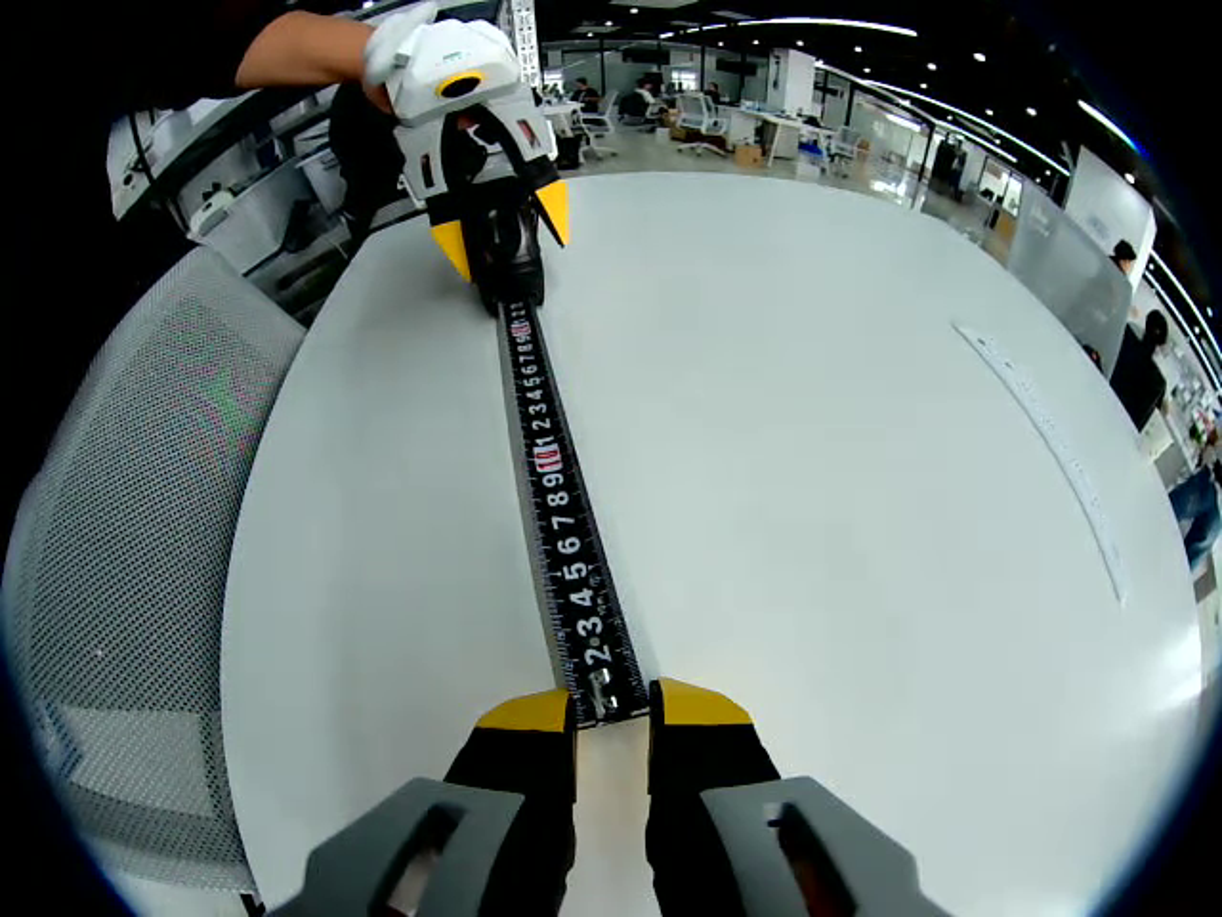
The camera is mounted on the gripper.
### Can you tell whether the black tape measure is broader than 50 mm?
no

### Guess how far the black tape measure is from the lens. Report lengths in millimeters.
117

